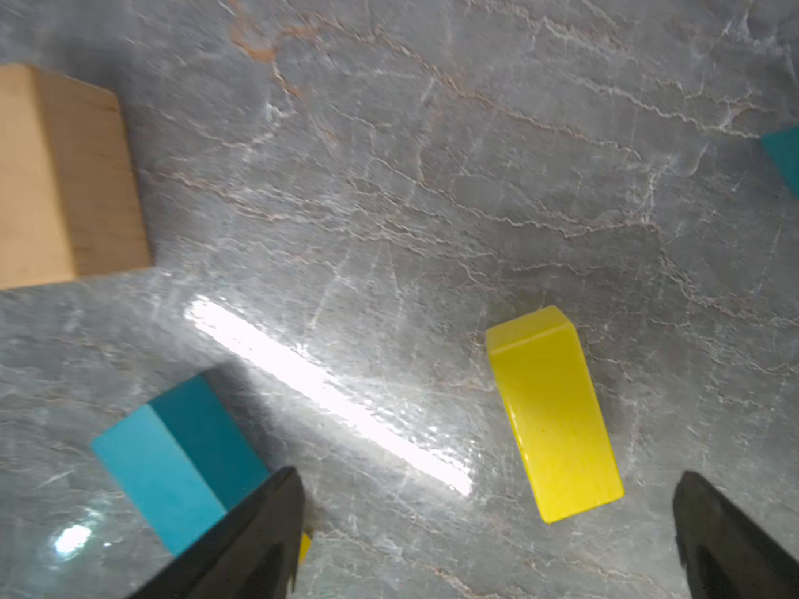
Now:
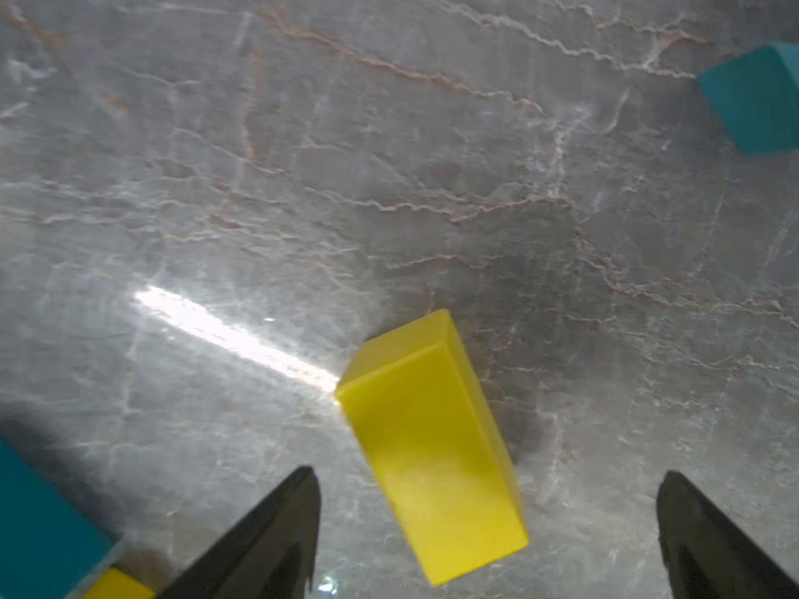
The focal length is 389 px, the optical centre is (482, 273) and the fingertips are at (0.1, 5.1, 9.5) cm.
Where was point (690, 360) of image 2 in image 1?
[750, 364]
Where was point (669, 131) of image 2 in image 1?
[737, 177]
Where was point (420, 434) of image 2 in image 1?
[547, 394]
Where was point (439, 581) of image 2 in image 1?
[549, 520]
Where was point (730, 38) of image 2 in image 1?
[787, 110]
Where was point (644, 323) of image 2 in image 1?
[712, 330]
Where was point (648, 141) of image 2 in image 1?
[721, 184]
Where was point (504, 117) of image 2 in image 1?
[611, 160]
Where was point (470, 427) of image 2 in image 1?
[588, 395]
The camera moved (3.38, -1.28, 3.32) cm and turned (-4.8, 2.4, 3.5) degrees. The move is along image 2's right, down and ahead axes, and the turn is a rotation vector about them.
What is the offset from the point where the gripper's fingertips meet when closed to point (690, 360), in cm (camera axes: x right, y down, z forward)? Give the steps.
In image 1: (750, 364)
Lens distortion: small
Without the rotation = (750, 364) rotated by (4.8, -2.4, -3.5) degrees = (727, 313)
Shift in y = 313 − 360 = -47 px
Pixels from centre = 313 − 273 = 40 px
Depth = (focal length × move down − pixels from centre × move ahead) / shift = (389 × (-1.28) − 40 × 3.32) / (-47) = (-497.92 − 132.8) / (-47) = -630.72 / (-47) = 13.4 cm
Right of the camera ≈ 7.2 cm
Down from the camera ≈ 2.8 cm
From the fingertips = (right, down, depth) − fingertips = (7.2, 2.8, 13.4) − (0.1, 5.1, 9.5) = (7.1, -2.3, 3.9) cm
Between the fingers? no
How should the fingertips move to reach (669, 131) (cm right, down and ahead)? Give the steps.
In image 1: (737, 177)
Lens distortion: small
Without the rotation = (737, 177) rotated by (4.8, -2.4, -3.5) degrees = (713, 130)
Shift in x = 713 − 669 = 44 px
Pixels from centre = 713 − 482 = 231 px
Depth = (focal length × move right − pixels from centre × move ahead) / shift = (389 × 3.38 − 231 × 3.32) / 44 = (1314.82 − 766.92) / 44 = 547.9 / 44 = 12.5 cm
Right of the camera ≈ 6.0 cm
Down from the camera ≈ -4.3 cm
From the fingertips = (right, down, depth) − fingertips = (6.0, -4.3, 12.5) − (0.1, 5.1, 9.5) = (5.9, -9.4, 3.0) cm
Between the fingers? no
